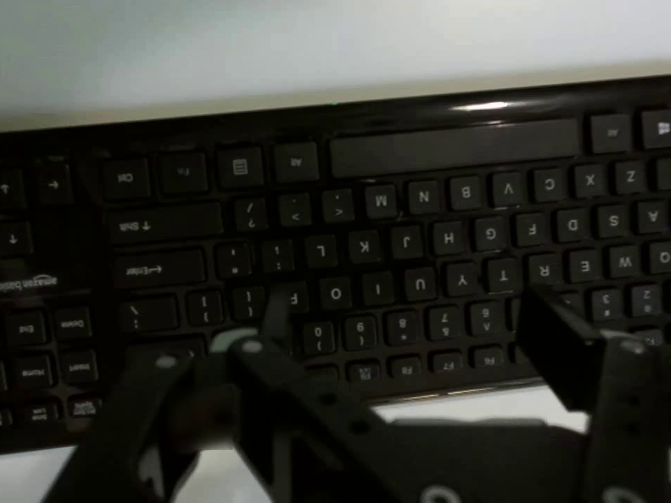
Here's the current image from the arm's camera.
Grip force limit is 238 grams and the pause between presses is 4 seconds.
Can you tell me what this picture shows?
A black computer keyboard lies upside down to the camera on a pale surface, with dark gripper parts in the foreground.
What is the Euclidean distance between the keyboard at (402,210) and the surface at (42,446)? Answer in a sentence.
I'd say 18.7 centimetres.
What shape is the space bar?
A long, thin rectangle
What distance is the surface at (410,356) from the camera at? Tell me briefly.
Approximately 23.2 centimetres.
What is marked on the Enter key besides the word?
An arrow
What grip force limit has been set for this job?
The grip force limit is 238 grams.
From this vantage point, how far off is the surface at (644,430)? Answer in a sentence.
The surface at (644,430) sits about 8.8 centimetres away.
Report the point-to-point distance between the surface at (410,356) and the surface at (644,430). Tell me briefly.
14.6 centimetres
